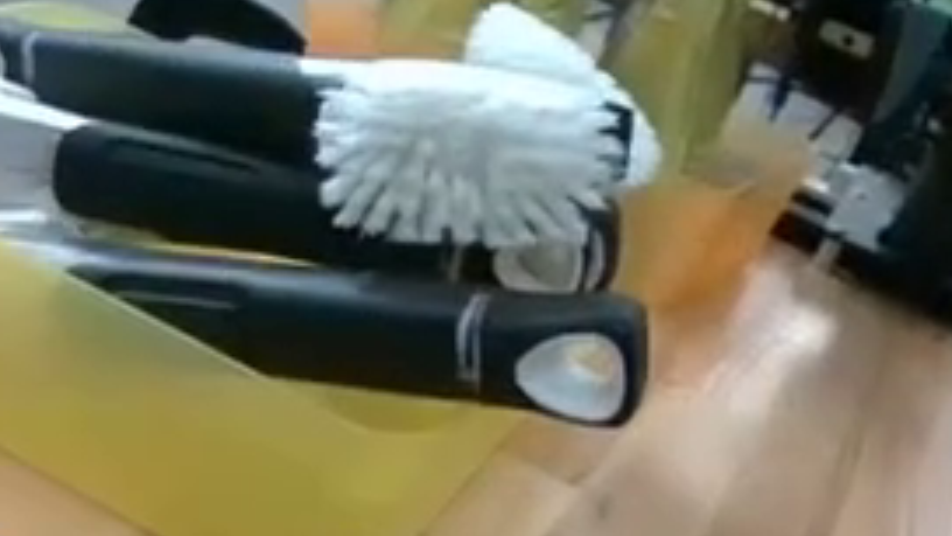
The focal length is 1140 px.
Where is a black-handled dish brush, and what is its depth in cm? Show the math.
Pixel: (428, 338)
Opposite edges: (319, 379), (331, 271)
Span in pixels = sqrt((331 - 319)^2 + (379 - 271)^2) = 109 px
True span ≈ 2.8 cm
Distance = focal length * true span / span in pixels = 1140 * 2.8 / 109 = 29.3 cm
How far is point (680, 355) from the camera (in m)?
0.480
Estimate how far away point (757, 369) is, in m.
0.492
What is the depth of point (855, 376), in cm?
51.5
